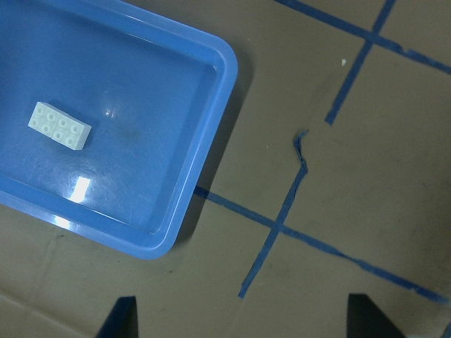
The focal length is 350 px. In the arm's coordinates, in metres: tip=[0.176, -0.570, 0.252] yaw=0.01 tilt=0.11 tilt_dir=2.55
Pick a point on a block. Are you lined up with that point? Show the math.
Block: at (48, 120)
Where the gripper would land: (245, 215)
Error right in the picture: about -0.228 m
Error up in the picture: about 0.119 m
Picture right, in the arm's axes = (cos(yaw), sin(yaw)) = (cos(0.01), sin(0.01)) = (1.000, 0.010)
Picture up, in the arm's axes = (-sin(yaw), cos(yaw)) = (-0.010, 1.000)
Move = error right * picture right + error up * picture up = -0.228 * (1.000, 0.010) + 0.119 * (-0.010, 1.000) = (-0.229, 0.117) m
Target = tip + move = (0.176, -0.570) + (-0.229, 0.117) = (-0.053, -0.453) m
Length of the move = sqrt((-0.229)^2 + 0.117^2) = 0.257 m
Lined up (within 0.02 m)? 0.257 >= 0.02, so no
